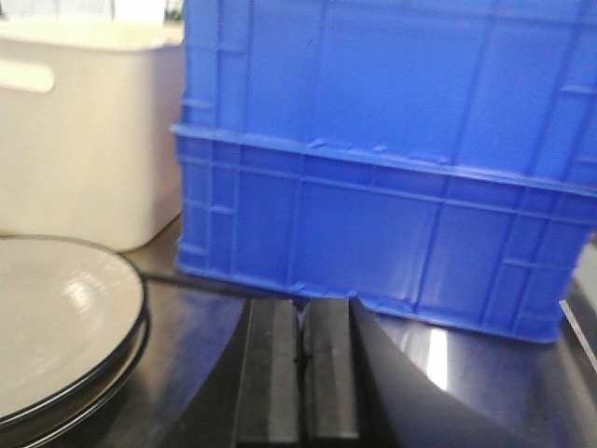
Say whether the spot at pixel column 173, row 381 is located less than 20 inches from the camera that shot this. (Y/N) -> Y.
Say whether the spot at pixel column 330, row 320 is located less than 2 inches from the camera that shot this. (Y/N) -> N.
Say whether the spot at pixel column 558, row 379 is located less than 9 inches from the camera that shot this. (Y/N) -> N.
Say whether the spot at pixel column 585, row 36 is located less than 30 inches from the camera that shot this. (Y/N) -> Y.
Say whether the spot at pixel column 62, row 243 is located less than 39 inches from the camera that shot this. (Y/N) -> Y.
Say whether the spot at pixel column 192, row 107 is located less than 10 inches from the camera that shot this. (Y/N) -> N.
